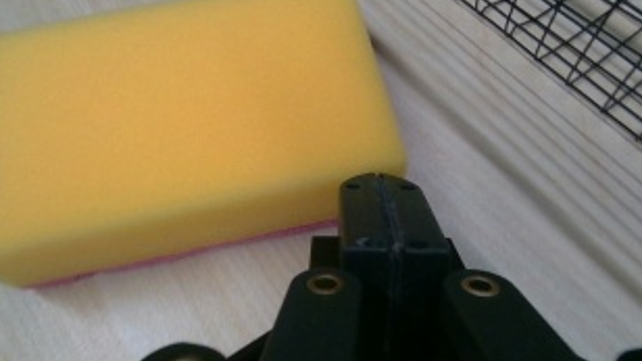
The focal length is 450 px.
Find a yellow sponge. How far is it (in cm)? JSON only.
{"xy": [176, 119], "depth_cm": 11.4}
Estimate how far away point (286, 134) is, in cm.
11.0
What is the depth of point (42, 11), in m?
0.180
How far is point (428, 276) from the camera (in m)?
0.075
